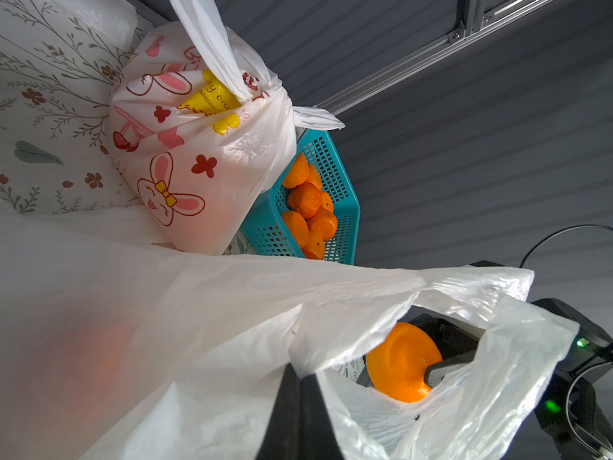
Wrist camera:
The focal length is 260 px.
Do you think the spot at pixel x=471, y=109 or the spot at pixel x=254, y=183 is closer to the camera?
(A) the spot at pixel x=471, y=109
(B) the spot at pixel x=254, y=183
B
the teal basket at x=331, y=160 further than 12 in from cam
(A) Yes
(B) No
A
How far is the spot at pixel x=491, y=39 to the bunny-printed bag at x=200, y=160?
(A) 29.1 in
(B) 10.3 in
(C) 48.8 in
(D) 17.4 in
A
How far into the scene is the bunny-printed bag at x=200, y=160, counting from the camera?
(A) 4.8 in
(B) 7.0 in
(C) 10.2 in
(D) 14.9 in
C
